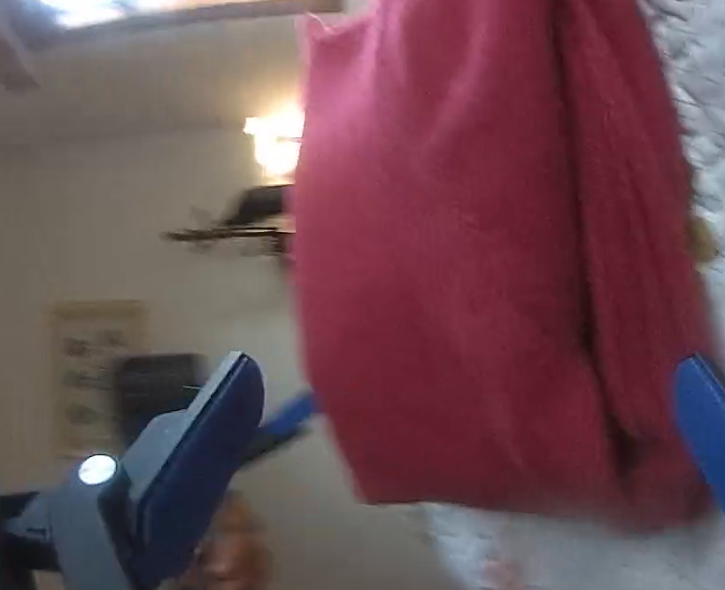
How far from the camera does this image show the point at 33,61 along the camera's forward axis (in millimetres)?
2374

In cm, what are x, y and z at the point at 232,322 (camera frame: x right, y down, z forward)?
(-73.1, 16.7, 299.5)

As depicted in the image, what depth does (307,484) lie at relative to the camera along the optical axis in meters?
2.823

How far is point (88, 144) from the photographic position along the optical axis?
310.1cm

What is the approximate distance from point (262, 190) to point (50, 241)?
153.2 centimetres

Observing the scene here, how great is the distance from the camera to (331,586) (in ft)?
8.982

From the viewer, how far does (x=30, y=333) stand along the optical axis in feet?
9.632

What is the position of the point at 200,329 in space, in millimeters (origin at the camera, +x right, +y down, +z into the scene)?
(-919, 209, 2985)

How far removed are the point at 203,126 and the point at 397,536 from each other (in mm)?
2622

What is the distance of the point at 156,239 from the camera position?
3.042 m

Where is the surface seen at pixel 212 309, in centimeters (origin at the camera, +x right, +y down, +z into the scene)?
(-84.8, 9.8, 300.1)

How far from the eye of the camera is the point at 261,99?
3049 mm

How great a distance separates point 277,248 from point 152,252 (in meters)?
0.761

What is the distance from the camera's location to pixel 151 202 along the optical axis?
3.071 meters

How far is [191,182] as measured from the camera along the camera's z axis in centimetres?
309.8

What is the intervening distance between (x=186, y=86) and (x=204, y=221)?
2.544ft

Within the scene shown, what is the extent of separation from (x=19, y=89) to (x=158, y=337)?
1.668m

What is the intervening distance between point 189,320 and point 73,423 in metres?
1.000
